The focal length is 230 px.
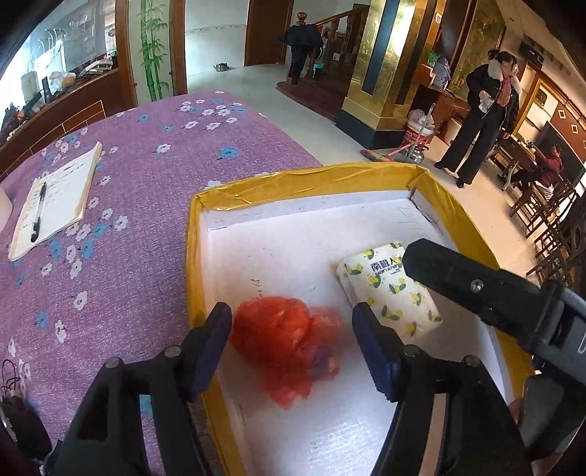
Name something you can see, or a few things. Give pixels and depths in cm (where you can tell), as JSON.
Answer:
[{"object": "pen", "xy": [38, 212]}, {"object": "notepad", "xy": [55, 201]}, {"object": "foam box", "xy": [315, 183], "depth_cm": 18.2}, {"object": "purple flowered tablecloth", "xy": [154, 205], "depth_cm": 19.9}, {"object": "red plastic bag", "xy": [284, 343], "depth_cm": 11.8}]

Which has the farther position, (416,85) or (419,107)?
(419,107)

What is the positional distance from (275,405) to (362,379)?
5.9 centimetres

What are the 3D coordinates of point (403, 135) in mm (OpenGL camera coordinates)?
(1075, 1073, -1788)

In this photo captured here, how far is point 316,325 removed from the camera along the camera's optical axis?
0.14 meters

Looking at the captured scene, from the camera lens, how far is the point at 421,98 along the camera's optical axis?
4.841 feet

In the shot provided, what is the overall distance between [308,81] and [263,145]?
292.9 cm

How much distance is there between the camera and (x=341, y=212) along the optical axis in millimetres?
201

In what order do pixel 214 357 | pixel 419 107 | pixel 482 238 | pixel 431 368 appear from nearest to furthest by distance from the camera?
pixel 431 368 → pixel 214 357 → pixel 482 238 → pixel 419 107

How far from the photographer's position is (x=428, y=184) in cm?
19.3

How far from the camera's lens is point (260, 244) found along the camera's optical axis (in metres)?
0.18

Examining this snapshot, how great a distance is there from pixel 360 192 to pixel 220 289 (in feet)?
0.49

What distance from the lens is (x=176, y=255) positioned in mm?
172

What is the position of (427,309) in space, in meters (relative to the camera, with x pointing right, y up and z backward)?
(0.091, -0.042, -0.128)

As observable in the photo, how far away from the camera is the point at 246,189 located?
0.17m

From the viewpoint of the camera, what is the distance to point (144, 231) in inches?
7.12

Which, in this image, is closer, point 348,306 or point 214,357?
point 214,357

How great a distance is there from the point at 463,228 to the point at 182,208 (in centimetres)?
27.2
